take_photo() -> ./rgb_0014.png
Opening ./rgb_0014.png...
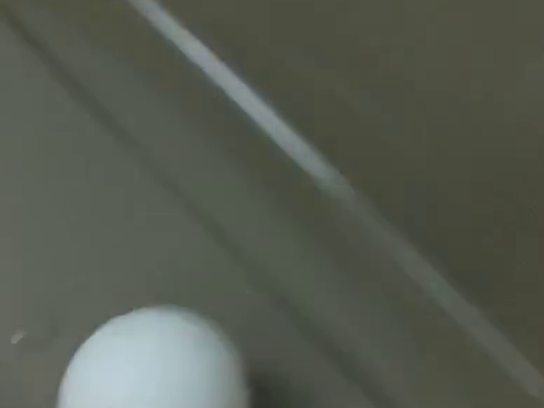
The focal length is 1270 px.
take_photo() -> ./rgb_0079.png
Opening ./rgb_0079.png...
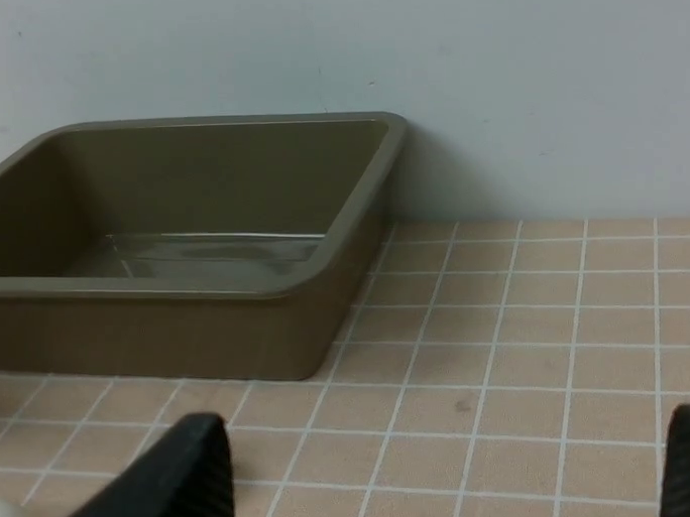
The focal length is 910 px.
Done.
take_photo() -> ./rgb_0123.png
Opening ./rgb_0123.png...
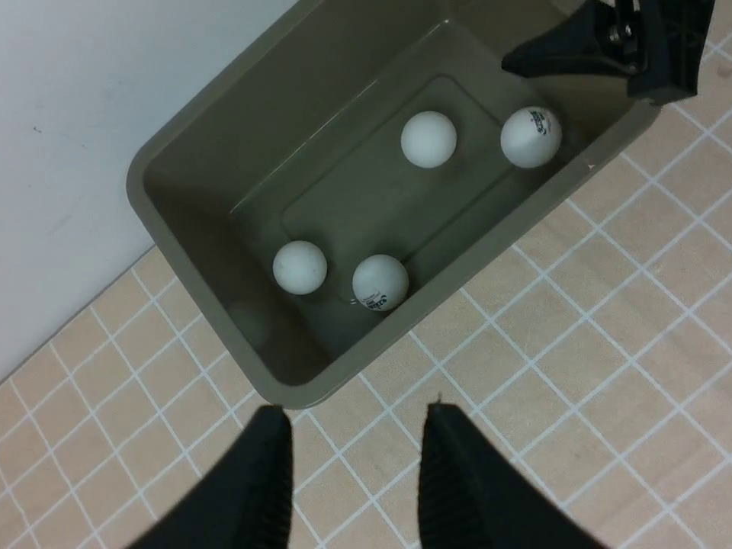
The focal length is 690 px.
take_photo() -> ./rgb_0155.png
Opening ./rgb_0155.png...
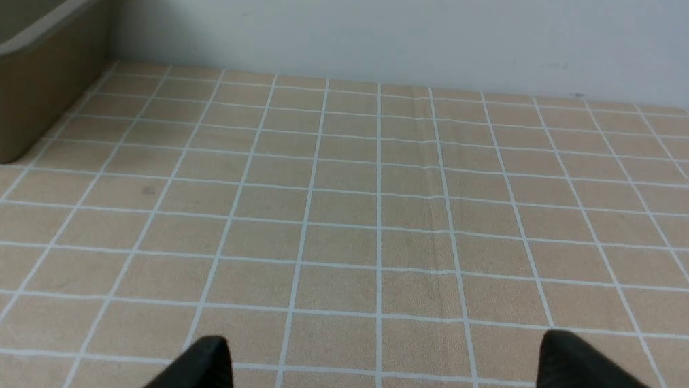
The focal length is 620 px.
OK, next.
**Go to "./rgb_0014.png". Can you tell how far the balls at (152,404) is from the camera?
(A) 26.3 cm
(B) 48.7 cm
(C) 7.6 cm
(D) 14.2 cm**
A

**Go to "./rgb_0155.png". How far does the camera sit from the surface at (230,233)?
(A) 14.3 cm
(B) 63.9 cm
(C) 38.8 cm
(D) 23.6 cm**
C

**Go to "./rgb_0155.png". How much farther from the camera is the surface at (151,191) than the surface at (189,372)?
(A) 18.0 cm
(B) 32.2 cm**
B

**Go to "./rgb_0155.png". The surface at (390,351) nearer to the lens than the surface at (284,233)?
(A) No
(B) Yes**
B

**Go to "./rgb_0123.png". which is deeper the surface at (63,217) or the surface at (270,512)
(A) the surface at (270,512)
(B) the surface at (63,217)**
B

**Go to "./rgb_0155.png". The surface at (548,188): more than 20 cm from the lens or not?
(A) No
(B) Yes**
B

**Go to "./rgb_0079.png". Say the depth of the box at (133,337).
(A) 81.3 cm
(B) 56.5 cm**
B

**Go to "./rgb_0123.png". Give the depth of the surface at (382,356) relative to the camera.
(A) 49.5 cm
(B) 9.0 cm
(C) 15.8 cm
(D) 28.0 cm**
A

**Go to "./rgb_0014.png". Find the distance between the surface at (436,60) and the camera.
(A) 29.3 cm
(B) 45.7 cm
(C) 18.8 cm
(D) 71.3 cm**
A

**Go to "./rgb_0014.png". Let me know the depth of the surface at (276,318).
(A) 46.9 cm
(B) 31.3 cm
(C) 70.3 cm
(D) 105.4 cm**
B

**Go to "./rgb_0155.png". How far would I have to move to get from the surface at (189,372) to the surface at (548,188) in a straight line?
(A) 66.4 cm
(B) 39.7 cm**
B

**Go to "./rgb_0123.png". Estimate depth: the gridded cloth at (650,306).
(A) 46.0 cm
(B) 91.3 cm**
A

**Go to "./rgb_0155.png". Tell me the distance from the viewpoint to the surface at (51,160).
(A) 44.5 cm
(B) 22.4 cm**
A

